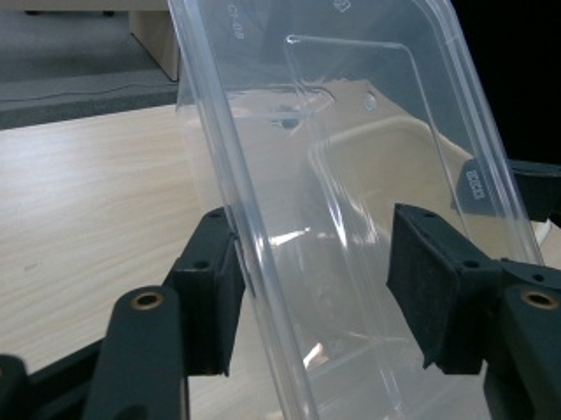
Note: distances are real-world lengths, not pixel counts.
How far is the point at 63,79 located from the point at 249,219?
77.34 inches

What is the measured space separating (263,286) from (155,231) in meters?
0.322

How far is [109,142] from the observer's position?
466 millimetres

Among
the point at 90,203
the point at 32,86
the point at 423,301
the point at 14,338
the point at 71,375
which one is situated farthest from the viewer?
the point at 32,86

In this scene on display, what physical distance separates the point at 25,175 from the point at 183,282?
415mm

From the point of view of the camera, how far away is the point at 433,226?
91 millimetres

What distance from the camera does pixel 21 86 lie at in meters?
1.612

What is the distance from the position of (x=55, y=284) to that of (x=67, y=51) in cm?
195.4

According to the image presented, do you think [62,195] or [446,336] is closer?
[446,336]

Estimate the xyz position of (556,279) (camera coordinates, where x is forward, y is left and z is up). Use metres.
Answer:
(0.083, -0.062, -0.016)

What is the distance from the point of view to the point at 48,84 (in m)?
1.662

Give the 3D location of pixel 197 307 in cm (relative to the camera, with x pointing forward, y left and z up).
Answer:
(7.5, 1.6, -1.9)

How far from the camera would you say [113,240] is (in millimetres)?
370

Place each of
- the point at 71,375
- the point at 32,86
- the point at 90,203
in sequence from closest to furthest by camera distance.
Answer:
the point at 71,375, the point at 90,203, the point at 32,86

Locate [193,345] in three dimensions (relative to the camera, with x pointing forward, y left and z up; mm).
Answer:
(76, 17, -27)

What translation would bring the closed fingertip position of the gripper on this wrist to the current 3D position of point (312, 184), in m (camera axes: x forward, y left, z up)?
(0.091, -0.005, 0.021)

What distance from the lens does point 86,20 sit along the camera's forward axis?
2132mm

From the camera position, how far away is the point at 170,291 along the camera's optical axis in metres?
0.072

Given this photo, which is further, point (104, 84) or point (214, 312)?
point (104, 84)

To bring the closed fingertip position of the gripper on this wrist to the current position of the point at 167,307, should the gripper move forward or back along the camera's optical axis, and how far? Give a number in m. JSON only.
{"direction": "back", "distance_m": 0.045}

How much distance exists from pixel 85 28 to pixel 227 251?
243.9cm

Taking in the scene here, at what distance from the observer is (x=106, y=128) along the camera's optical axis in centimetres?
48.2

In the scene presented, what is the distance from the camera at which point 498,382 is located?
6.6 centimetres

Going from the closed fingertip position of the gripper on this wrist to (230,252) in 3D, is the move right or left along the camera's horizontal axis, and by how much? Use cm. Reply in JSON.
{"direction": "left", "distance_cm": 2.3}

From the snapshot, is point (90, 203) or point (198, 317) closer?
point (198, 317)

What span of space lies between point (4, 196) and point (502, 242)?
429mm

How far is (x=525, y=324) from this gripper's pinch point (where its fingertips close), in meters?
0.062
